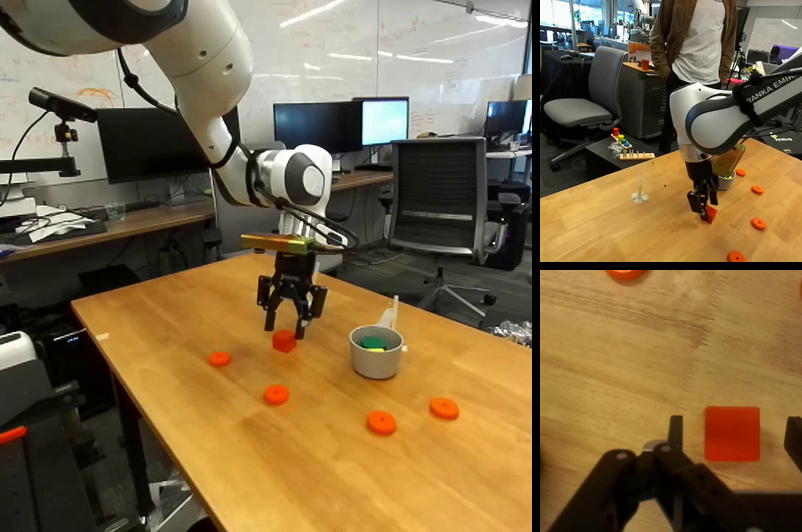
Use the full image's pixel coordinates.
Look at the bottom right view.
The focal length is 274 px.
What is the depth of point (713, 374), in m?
0.194
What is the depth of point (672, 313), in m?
0.198
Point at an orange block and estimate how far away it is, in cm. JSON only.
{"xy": [732, 434], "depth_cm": 16.3}
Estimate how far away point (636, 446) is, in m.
0.193
